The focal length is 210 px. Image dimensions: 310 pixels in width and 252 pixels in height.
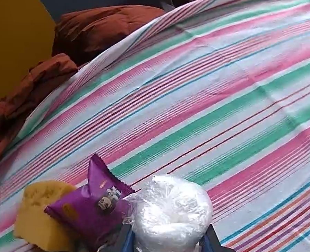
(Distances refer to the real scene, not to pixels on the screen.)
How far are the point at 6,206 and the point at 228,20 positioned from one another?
0.40m

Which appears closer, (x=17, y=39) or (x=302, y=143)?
(x=302, y=143)

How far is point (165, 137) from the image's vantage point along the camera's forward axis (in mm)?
195

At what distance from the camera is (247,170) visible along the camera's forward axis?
0.501 feet

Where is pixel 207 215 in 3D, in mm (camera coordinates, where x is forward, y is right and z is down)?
(96, 26, 43)

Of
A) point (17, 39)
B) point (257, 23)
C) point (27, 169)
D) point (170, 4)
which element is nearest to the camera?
point (27, 169)

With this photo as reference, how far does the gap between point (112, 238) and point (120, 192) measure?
0.04 metres

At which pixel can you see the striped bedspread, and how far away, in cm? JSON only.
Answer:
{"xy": [293, 125], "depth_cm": 16.1}

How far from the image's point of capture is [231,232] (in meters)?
0.13

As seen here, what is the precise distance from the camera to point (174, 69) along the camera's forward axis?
24.4 centimetres

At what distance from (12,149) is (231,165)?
298mm

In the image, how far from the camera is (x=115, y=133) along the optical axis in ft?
0.71

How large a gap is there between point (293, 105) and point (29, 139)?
12.72 inches

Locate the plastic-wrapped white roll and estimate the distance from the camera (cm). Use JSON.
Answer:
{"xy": [171, 226], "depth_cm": 8.9}

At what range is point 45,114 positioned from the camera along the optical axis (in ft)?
0.90

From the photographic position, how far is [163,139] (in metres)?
0.19

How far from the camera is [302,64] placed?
19.8 centimetres

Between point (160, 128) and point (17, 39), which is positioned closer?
point (160, 128)

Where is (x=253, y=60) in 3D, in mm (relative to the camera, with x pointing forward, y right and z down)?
(219, 109, -81)
